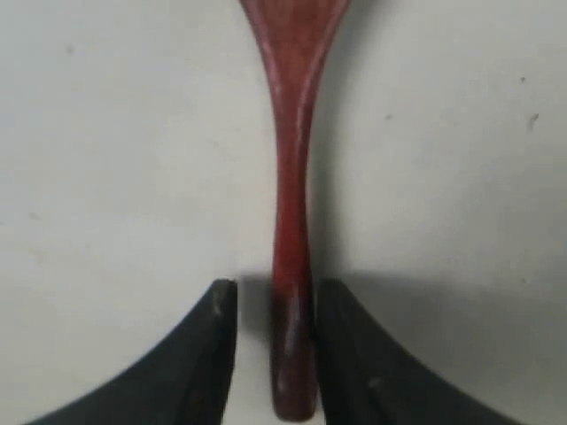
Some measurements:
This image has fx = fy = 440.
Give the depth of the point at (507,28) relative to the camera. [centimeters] Around 11.4 centimeters.
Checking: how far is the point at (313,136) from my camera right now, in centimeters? I'd estimate 11.7 centimeters.
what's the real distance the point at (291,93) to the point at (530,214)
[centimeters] I'd say 8.8 centimeters.
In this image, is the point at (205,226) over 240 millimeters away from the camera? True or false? False.
